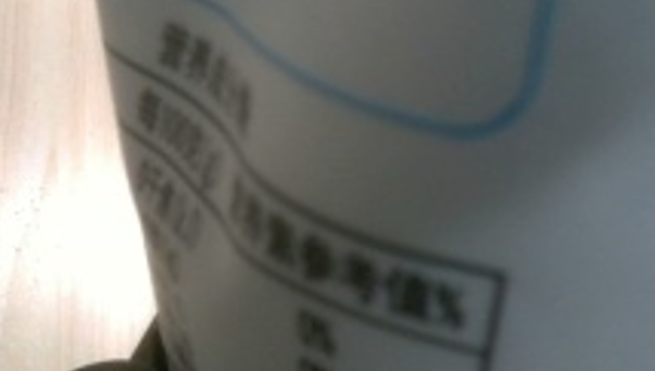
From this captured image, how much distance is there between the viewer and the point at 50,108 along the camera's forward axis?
21.6 cm

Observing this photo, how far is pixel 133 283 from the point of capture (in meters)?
0.260

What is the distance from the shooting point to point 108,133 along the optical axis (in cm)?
25.0

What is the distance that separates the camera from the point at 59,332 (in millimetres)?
212

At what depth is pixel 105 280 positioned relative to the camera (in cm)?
24.1

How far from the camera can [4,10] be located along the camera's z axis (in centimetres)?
19.9

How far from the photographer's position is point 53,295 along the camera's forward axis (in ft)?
0.688

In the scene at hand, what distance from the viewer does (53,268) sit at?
21.1 centimetres

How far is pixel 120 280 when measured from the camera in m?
0.251
